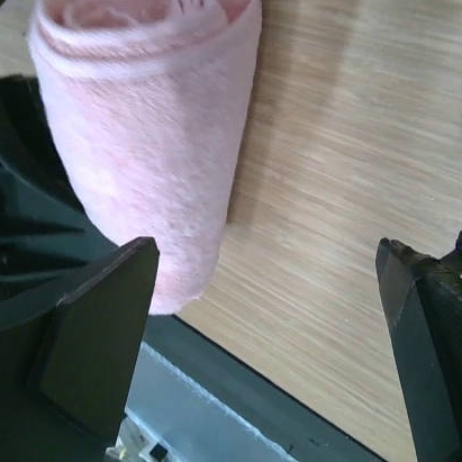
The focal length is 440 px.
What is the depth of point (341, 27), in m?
0.184
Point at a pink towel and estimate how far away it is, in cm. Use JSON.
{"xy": [143, 48], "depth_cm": 15.9}
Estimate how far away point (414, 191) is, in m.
0.206
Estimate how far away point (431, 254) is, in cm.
21.9
